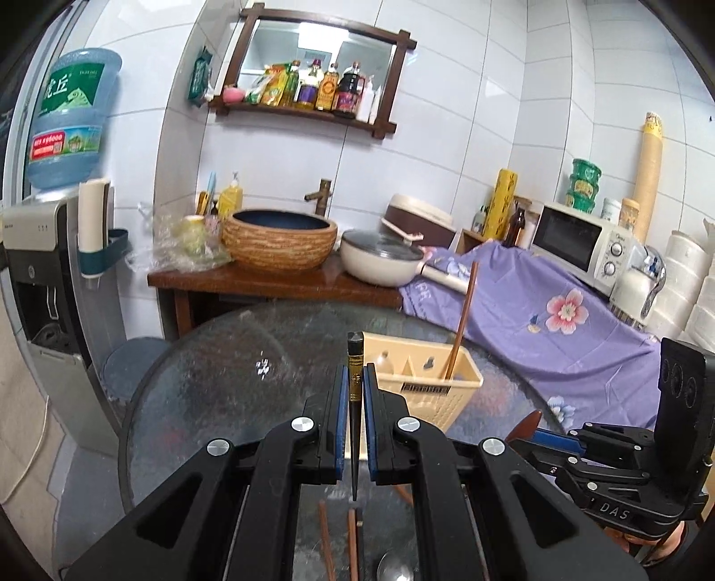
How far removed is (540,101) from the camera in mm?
899

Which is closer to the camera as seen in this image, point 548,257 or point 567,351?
point 567,351

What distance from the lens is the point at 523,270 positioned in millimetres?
933

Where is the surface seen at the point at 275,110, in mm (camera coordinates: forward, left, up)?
(830, 315, 731)

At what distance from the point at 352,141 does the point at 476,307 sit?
82.7 cm

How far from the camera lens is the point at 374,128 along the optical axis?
953 mm

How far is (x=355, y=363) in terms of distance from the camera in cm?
12.4

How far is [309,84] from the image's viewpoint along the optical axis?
79.1cm

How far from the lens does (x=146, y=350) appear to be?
694 millimetres

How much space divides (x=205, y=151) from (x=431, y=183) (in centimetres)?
102.4

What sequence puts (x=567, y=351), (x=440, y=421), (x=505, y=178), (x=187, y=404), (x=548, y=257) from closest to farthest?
(x=440, y=421) < (x=187, y=404) < (x=567, y=351) < (x=548, y=257) < (x=505, y=178)

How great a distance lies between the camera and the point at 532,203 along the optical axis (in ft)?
3.454

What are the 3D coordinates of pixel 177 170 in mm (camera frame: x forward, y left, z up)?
(707, 610, 443)

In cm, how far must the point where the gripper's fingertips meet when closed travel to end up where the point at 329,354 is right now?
40.6

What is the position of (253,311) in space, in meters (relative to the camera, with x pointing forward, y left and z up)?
(0.605, 0.240, -0.025)

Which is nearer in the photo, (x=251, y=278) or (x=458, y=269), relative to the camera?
(x=251, y=278)

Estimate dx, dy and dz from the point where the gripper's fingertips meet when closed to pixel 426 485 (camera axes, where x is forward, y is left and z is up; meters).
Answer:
(-0.075, -0.017, -0.011)

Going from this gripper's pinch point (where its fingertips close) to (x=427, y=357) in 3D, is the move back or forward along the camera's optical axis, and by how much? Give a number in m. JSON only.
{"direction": "forward", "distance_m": 0.200}

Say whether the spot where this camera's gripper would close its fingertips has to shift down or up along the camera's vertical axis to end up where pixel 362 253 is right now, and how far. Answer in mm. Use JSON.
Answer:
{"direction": "up", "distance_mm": 178}

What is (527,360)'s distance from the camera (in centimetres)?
70.1

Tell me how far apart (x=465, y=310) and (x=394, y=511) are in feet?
0.870

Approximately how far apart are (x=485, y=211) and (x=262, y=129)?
3.661ft

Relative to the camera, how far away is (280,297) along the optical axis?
760 mm

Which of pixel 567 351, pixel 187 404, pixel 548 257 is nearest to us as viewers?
pixel 187 404

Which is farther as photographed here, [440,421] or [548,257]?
[548,257]

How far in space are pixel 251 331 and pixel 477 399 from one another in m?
0.475
